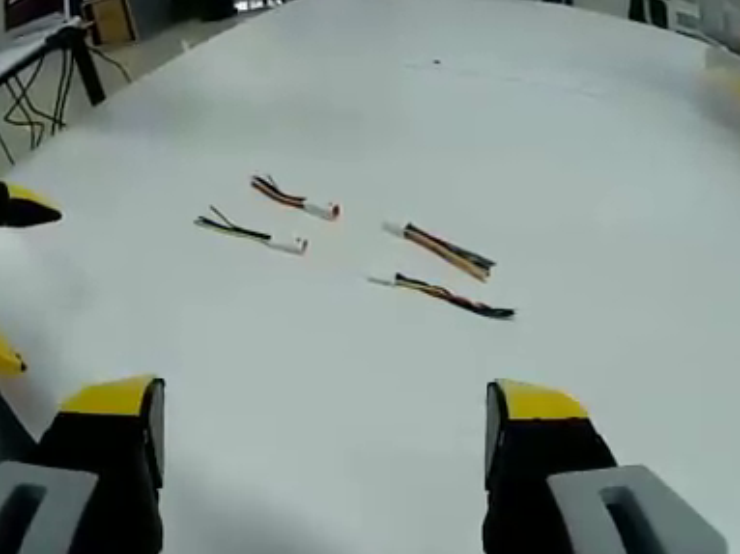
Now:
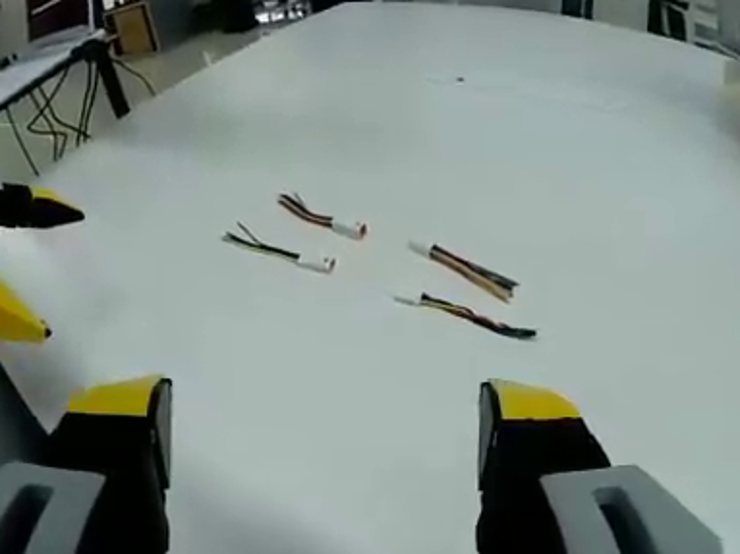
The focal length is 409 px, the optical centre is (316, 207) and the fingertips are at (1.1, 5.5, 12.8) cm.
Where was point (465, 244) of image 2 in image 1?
[441, 224]
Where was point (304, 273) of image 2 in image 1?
[276, 254]
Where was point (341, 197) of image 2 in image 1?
[314, 179]
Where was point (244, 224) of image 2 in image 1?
[216, 207]
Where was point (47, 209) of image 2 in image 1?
[24, 208]
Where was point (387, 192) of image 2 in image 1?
[361, 173]
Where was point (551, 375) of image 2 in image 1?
[532, 360]
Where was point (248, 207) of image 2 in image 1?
[221, 190]
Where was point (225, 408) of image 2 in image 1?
[203, 395]
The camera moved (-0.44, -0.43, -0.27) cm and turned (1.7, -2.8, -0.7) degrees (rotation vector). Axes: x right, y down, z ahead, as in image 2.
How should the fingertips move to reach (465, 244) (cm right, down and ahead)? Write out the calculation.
In image 1: (441, 224)
Lens distortion: small
Without the rotation = (441, 224) rotated by (-1.7, 2.8, 0.7) degrees = (463, 238)
Shift in y = 238 − 244 = -6 px, too small to triangulate
Depth by eye ≈ 28.2 cm
Right of the camera ≈ 10.8 cm
Down from the camera ≈ 2.7 cm
Offset = (right, down, depth) − fingertips = (10.8, 2.7, 28.2) − (1.1, 5.5, 12.8) = (9.7, -2.8, 15.4) cm
Between the fingers? no
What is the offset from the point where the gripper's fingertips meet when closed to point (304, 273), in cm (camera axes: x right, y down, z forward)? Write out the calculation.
In image 1: (276, 254)
Lens distortion: small
Without the rotation = (276, 254) rotated by (-1.7, 2.8, 0.7) degrees = (295, 266)
Shift in x = 295 − 304 = -9 px, too small to triangulate
Depth by eye ≈ 28.6 cm
Right of the camera = (x − centre x) × depth ÷ focal length = (304 − 316) × 28.6 ÷ 409 = -0.8 cm
Down from the camera = (y − centre y) × depth ÷ focal length = (273 − 207) × 28.6 ÷ 409 = 4.6 cm
Offset = (right, down, depth) − fingertips = (-0.8, 4.6, 28.6) − (1.1, 5.5, 12.8) = (-1.9, -0.9, 15.8) cm
Between the fingers? no
